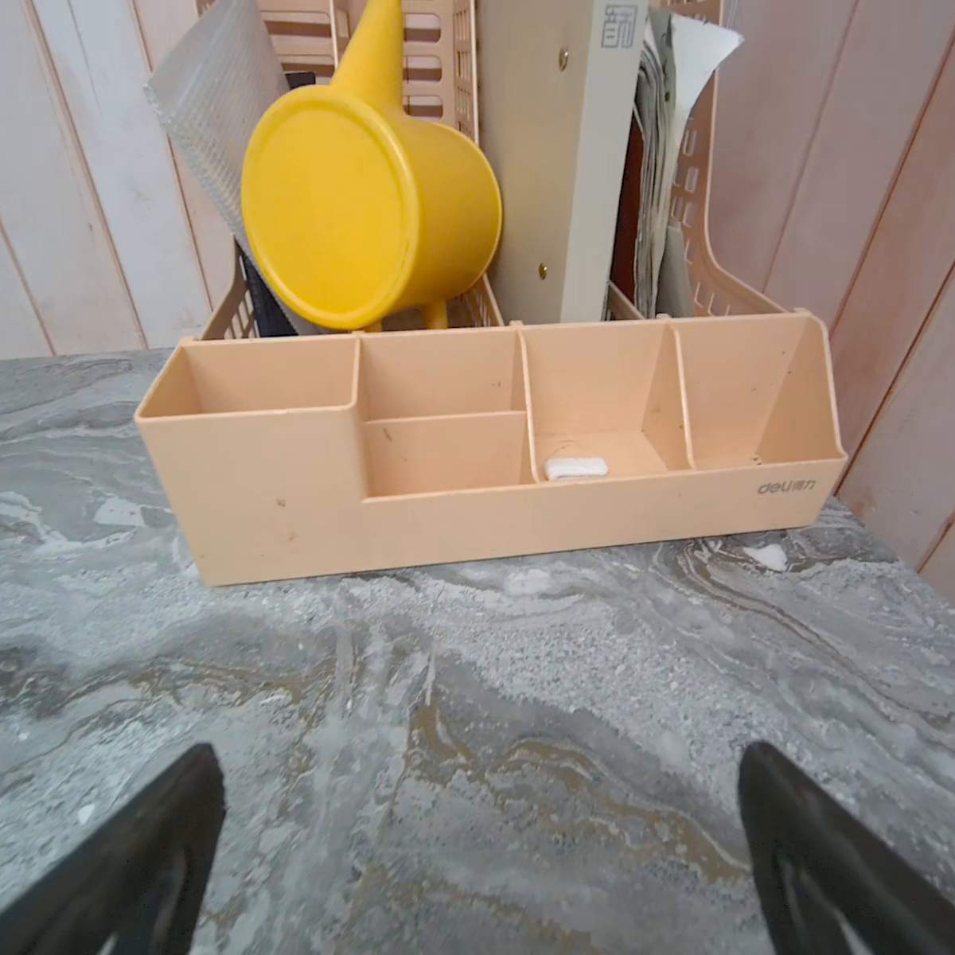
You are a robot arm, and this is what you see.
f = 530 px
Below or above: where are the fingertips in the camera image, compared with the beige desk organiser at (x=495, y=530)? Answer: below
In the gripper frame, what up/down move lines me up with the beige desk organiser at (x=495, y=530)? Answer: 2.2 inches down
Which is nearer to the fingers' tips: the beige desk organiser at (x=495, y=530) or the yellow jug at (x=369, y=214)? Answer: beige desk organiser
